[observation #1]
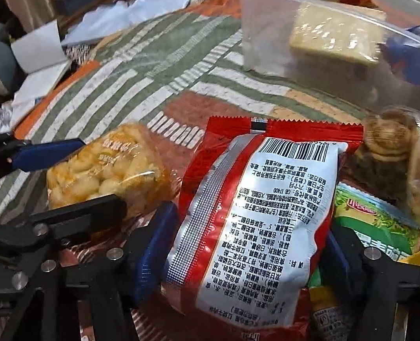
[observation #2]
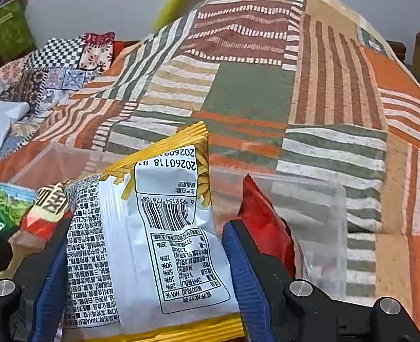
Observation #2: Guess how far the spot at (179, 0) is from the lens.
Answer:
about 133.5 cm
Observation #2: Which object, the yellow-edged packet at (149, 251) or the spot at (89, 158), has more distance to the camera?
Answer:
the spot at (89, 158)
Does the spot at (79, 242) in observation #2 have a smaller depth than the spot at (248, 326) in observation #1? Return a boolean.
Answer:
false
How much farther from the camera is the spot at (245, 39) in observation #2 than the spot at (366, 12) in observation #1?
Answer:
34.6 cm
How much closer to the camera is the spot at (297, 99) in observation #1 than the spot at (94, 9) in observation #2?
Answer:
125.6 cm
